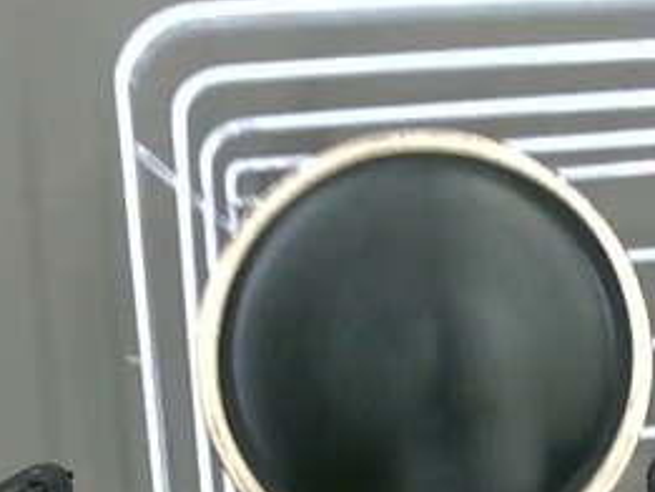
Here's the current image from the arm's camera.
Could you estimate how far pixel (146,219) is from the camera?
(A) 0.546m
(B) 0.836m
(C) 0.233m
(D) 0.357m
(D) 0.357m

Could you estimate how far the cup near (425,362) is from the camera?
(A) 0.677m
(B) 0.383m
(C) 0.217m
(C) 0.217m

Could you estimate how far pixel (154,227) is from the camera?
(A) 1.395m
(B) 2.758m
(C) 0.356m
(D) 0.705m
(C) 0.356m

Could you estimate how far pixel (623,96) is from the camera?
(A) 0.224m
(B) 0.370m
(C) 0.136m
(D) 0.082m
(B) 0.370m

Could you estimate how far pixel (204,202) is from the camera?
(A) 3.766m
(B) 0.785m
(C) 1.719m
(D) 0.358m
(D) 0.358m

